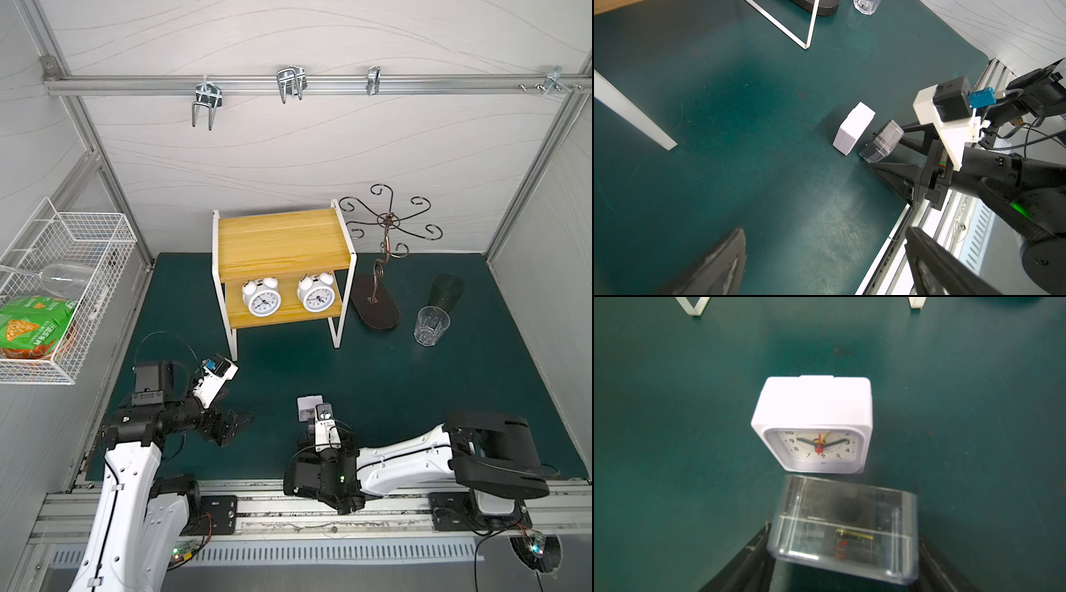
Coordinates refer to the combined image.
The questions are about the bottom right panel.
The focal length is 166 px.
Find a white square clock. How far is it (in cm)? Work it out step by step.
Position in the image: (813, 419)
Endpoints: (751, 422), (873, 425)
Size in pixels = sqrt((873 - 751)^2 + (425 - 422)^2) = 122 px
Physical size: about 6.2 cm
Depth = focal length * physical size / size in pixels = 166 * 6.2 / 122 = 8.4 cm
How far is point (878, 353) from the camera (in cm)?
18.6
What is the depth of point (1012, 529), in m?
0.113
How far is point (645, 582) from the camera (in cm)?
10.8
